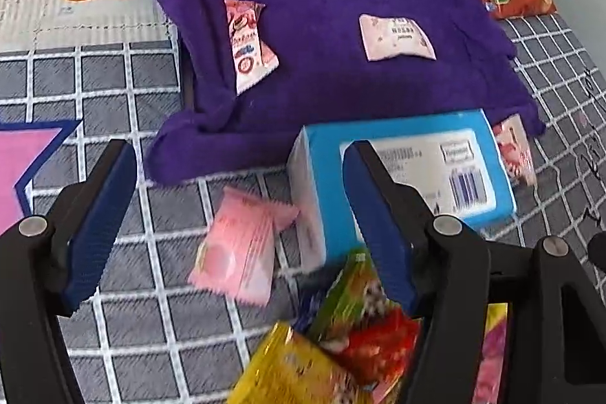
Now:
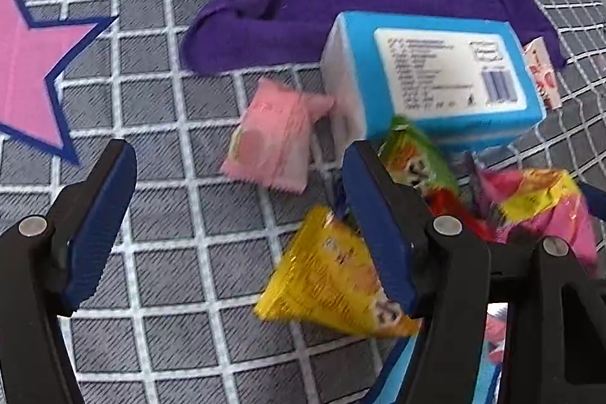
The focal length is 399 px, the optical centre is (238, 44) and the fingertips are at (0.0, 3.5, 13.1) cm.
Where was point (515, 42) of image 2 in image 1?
[489, 132]
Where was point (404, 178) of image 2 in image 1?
[362, 301]
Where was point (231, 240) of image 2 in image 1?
[200, 344]
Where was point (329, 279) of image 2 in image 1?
[289, 388]
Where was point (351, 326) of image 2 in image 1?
out of view
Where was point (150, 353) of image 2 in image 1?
out of view
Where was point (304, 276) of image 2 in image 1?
[266, 383]
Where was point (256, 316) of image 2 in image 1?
out of view
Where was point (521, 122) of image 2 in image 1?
[489, 221]
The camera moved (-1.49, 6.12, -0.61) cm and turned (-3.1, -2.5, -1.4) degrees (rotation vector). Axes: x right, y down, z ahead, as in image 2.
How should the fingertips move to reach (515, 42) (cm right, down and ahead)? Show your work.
Match in image 1: (489, 132)
Lens distortion: too large to triangulate
Depth ~ 25.5 cm
Right of the camera ~ 21.6 cm
Down from the camera ~ -0.2 cm
From the fingertips = (right, down, depth) - fingertips = (21.6, -0.2, 25.5) - (0.0, 3.5, 13.1) = (21.6, -3.7, 12.4) cm
Between the fingers? no
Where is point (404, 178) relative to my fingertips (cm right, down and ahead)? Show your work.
Match in image 1: (362, 301)
Lens distortion: too large to triangulate
Depth ~ 18.7 cm
Right of the camera ~ 8.7 cm
Down from the camera ~ 7.0 cm
From the fingertips = (right, down, depth) - fingertips = (8.7, 7.0, 18.7) - (0.0, 3.5, 13.1) = (8.7, 3.5, 5.6) cm
Between the fingers? no
